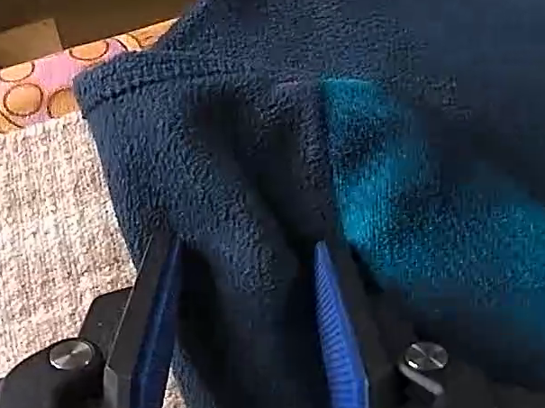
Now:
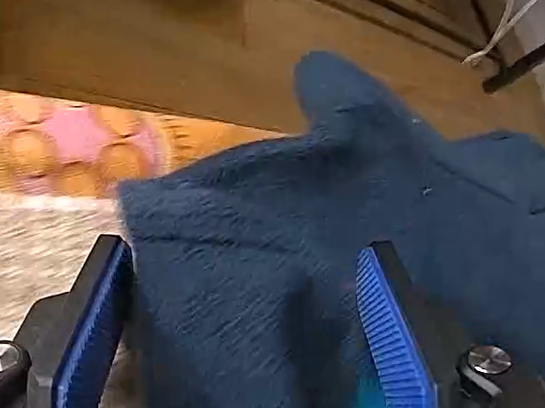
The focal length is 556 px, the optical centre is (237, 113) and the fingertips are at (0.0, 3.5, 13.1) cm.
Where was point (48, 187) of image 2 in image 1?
[41, 116]
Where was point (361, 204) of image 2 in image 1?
[305, 21]
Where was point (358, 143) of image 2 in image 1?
out of view
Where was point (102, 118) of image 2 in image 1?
[80, 53]
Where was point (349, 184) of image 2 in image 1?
[283, 4]
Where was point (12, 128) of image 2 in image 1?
[9, 87]
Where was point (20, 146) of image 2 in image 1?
[16, 96]
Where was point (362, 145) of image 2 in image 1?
out of view
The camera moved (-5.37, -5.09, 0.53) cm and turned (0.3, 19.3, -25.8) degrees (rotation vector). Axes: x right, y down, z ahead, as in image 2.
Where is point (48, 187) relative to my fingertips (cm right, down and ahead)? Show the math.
Same point in image 1: (41, 116)
Lens distortion: small
With the camera's turn undone = (41, 116) rotated by (-0.3, -19.3, 25.8) degrees = (-178, -31)
Disparity in x = -178 − 48 = -226 px
Pixels from centre = -178 − 237 = -415 px
Depth = (focal length × move right − pixels from centre × move ahead) / disparity = (556 × (-5.37) − (-415) × 0.53) / (-226) = (-2985.72 − (-219.95)) / (-226) = -2765.77 / (-226) = 12.2 cm
Right of the camera ≈ -4.4 cm
Down from the camera ≈ 1.7 cm
From the fingertips = (right, down, depth) − fingertips = (-4.4, 1.7, 12.2) − (0.0, 3.5, 13.1) = (-4.4, -1.8, -0.9) cm
Would the fingertips close on that exact spot? no
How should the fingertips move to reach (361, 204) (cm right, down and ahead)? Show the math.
Same point in image 1: (305, 21)
Lens distortion: small
With the camera's turn undone = (305, 21) rotated by (-0.3, -19.3, 25.8) degrees = (155, 21)
Disparity in x = 155 − 361 = -206 px
Pixels from centre = 155 − 237 = -82 px
Depth = (focal length × move right − pixels from centre × move ahead) / disparity = (556 × (-5.37) − (-82) × 0.53) / (-206) = (-2985.72 − (-43.46)) / (-206) = -2942.26 / (-206) = 14.3 cm
Right of the camera = (x − centre x) × depth / focal length = (361 − 237) × 14.3 / 556 = 3.2 cm
Down from the camera = (y − centre y) × depth / focal length = (204 − 113) × 14.3 / 556 = 2.3 cm
From the fingertips = (right, down, depth) − fingertips = (3.2, 2.3, 14.3) − (0.0, 3.5, 13.1) = (3.2, -1.2, 1.2) cm
Would the fingertips close on that exact spot? maybe
